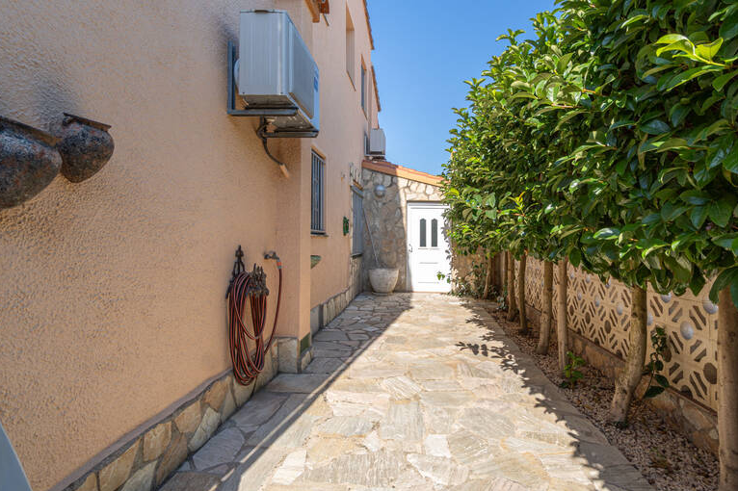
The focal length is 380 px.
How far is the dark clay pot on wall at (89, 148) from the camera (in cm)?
145.5
